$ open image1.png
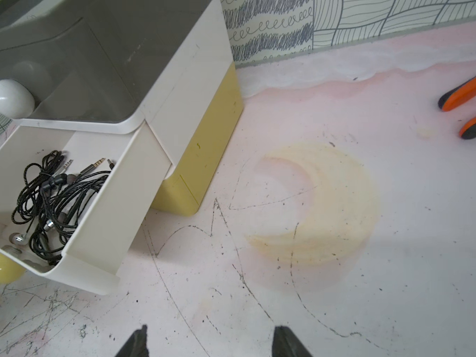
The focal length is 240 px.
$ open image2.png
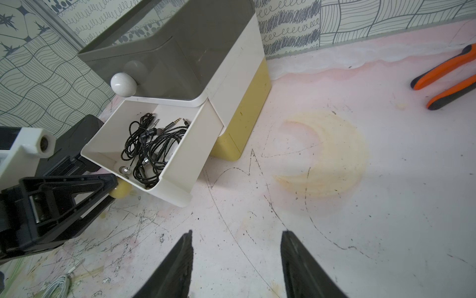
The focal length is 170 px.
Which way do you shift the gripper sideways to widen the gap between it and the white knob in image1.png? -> right
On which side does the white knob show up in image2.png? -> left
